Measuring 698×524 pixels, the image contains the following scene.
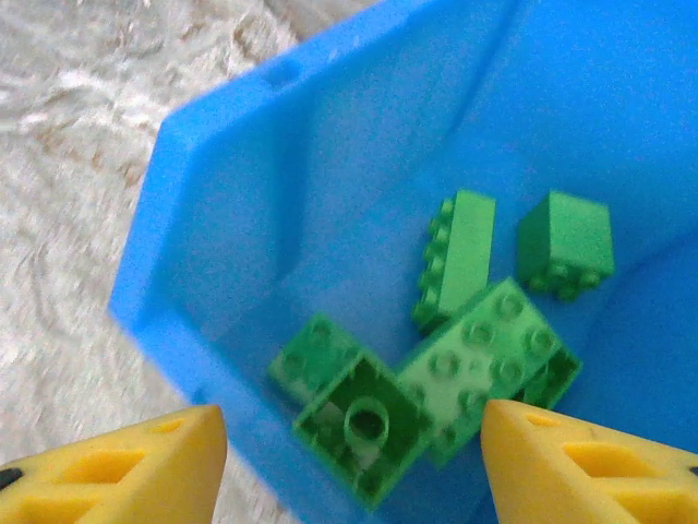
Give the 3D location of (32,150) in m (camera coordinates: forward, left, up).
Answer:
(0.211, 0.159, 0.056)

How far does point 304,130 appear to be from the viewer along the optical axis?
0.411 feet

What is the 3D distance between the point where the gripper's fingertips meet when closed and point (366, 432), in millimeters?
39

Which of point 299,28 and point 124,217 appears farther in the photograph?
point 299,28

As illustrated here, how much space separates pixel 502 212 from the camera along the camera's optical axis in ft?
0.77

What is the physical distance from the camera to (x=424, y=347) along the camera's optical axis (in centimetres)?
15.1

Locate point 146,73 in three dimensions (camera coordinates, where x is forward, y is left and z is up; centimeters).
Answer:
(24.5, 11.8, 11.0)

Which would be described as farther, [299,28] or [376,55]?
[299,28]

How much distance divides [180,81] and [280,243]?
145 millimetres

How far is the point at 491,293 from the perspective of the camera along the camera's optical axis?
15.4 centimetres

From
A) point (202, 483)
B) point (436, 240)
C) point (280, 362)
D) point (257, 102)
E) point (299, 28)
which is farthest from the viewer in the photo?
point (299, 28)

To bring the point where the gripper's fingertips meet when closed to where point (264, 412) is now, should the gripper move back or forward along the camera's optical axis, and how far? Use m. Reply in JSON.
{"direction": "forward", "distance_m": 0.028}

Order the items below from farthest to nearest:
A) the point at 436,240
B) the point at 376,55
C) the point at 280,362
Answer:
1. the point at 436,240
2. the point at 280,362
3. the point at 376,55

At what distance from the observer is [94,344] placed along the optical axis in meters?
0.17

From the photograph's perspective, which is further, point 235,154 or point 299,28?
point 299,28

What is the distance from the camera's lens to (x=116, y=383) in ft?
0.56

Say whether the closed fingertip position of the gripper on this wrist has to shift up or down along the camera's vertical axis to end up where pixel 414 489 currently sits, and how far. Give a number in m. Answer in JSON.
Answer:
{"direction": "down", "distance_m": 0.053}

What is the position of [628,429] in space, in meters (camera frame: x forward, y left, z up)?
(0.126, -0.083, -0.050)

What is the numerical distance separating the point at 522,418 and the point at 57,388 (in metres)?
0.17

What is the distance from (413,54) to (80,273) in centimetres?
16.7

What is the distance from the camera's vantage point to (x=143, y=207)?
0.10 metres

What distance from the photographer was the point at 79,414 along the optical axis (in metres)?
0.16

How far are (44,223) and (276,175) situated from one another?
13.6cm

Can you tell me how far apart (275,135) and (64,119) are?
0.568 feet

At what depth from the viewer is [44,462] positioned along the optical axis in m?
0.07

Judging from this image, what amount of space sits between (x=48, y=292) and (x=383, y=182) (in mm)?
159

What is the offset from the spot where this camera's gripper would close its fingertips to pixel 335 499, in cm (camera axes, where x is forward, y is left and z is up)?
(2.1, 0.5, -2.9)
